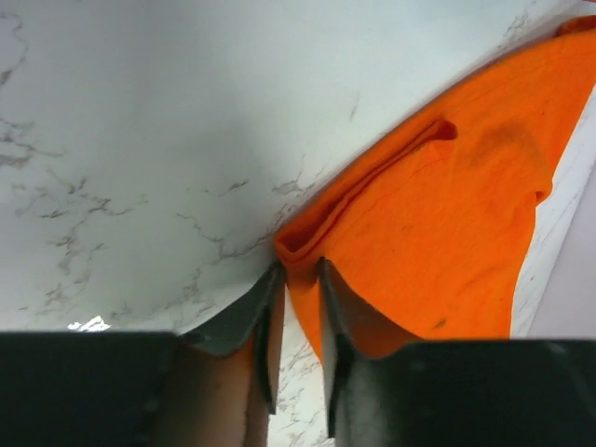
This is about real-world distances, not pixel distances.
The Euclidean distance from pixel (48,266) to pixel (264,332) measures 6 cm.
The segment joining pixel (385,198) and pixel (150,72) has a length of 11 cm.
Pixel (385,198) is at a depth of 17 cm.
Looking through the camera, pixel (354,36) is about 13 cm away.
Measured from the camera, pixel (208,392) is 4 cm away.
The estimated depth of pixel (19,224) from the camera is 9 cm.
The distance between the lens and pixel (150,72) is 9 cm.
